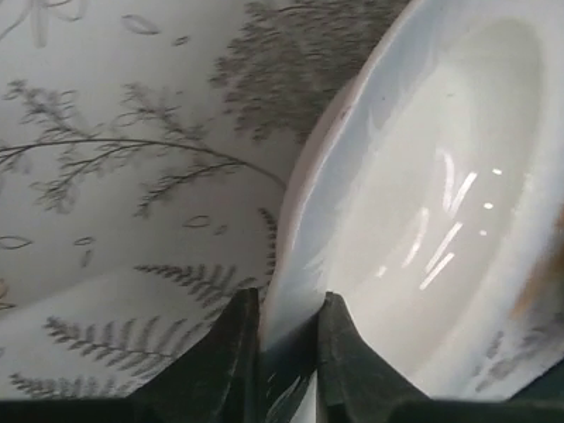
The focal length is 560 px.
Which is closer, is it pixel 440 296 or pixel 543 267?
pixel 440 296

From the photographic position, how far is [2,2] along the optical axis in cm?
11.7

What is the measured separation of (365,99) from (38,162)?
3.14 inches

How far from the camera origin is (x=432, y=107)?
185 mm

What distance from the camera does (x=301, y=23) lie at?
159mm

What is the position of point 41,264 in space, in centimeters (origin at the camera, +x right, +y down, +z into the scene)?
(-6.3, 1.4, 14.6)

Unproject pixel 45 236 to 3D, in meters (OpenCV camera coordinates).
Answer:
(-0.061, 0.006, 0.143)

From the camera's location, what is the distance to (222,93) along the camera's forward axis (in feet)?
0.506

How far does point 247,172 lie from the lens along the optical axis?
0.170 meters

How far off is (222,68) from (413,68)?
0.178ft

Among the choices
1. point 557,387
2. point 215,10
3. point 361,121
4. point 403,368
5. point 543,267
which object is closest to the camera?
point 361,121

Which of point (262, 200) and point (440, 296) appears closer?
point (262, 200)

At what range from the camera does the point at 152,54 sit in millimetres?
139

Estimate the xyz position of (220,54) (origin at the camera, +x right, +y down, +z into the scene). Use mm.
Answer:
(-16, -42, 149)

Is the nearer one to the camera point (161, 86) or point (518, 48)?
point (161, 86)

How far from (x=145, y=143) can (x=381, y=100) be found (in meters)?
0.066

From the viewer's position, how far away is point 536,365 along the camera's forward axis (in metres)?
0.385

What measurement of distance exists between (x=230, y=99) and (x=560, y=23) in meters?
0.101

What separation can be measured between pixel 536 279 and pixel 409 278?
149 millimetres

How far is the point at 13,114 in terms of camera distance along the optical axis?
4.99 inches

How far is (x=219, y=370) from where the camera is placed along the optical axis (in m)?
0.088

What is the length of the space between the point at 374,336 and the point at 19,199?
0.435ft

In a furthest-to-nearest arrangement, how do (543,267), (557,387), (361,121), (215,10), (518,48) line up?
(557,387)
(543,267)
(518,48)
(215,10)
(361,121)
